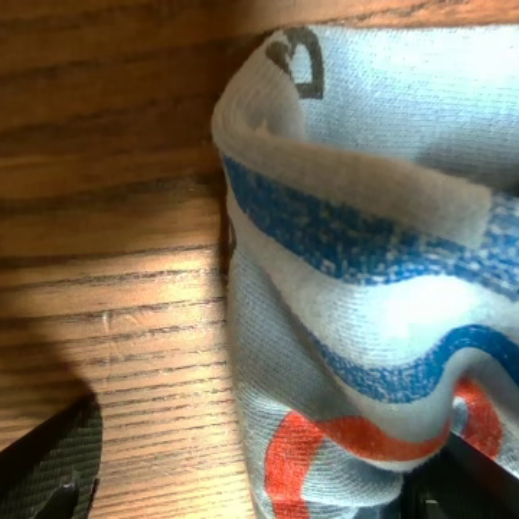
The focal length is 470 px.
The cloth at pixel column 453, row 309 sits on which side of the fingers, left or right? Right.
Homework: given the wrist camera view, must the robot's hand move up or down to point directly at the cloth at pixel column 453, row 309? Up.
So how far away from us is the cloth at pixel column 453, row 309 in this picture? No need to be exact. 0.06 m.
